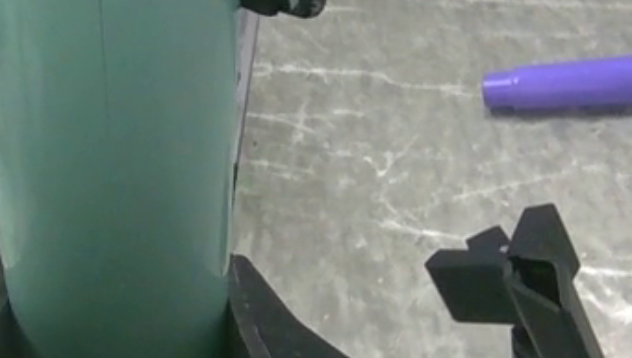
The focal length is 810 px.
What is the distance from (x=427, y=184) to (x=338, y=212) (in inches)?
2.63

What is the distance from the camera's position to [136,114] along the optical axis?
0.087m

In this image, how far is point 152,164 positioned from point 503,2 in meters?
0.655

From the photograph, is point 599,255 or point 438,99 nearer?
point 599,255

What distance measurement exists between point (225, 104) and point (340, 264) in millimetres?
493

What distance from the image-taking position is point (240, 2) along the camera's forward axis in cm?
9.5

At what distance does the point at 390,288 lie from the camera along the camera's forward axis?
0.563 m

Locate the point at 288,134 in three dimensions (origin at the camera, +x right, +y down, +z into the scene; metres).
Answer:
(-0.025, -0.037, 0.679)

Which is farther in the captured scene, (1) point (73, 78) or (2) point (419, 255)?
(2) point (419, 255)

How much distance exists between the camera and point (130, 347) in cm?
10.7

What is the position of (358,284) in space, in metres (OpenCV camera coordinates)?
(0.027, 0.072, 0.570)

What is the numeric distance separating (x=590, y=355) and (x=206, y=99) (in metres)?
0.206

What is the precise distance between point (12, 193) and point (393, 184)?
1.743 feet

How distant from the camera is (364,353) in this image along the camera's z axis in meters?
0.536

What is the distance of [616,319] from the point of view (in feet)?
1.679

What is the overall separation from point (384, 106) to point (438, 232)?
13.4cm

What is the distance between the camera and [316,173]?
646 millimetres

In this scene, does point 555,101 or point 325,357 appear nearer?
point 325,357

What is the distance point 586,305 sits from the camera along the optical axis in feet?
1.710

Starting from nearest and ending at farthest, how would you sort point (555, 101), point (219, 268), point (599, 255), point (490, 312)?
point (219, 268)
point (490, 312)
point (599, 255)
point (555, 101)

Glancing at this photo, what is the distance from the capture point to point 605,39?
2.137ft

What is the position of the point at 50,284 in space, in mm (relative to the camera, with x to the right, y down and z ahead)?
(-35, 14, 101)

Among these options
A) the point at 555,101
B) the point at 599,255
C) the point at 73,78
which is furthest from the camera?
the point at 555,101
